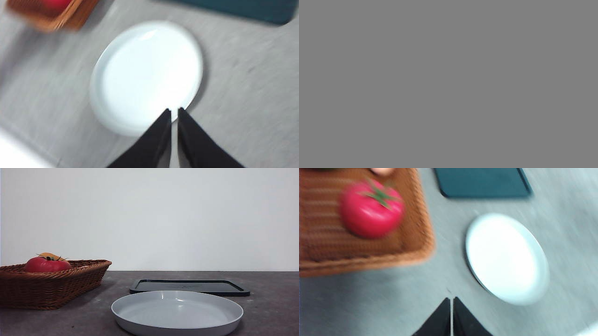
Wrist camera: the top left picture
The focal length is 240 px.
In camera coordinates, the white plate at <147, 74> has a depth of 39.9 cm.
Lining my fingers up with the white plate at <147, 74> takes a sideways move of 4.2 cm to the left.
